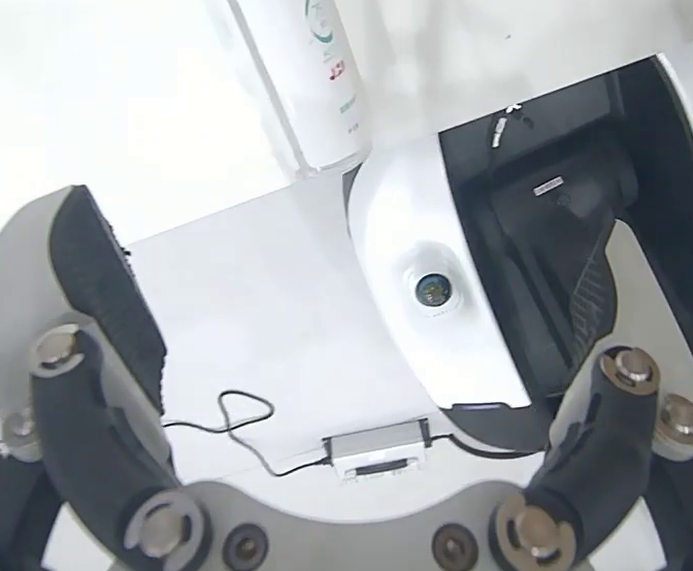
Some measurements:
Looking through the camera, the surface at <396, 309> is about twenty-seven inches away.
The surface at <619, 284> has a depth from the camera of four inches.
Measured from the camera, the farther of the surface at <376, 7> and the surface at <172, 484> is the surface at <376, 7>.
The distance of the surface at <172, 484> from the surface at <619, 284> is about three inches.
Between the surface at <385, 415> and the surface at <564, 494>, the lens is nearest to the surface at <564, 494>.
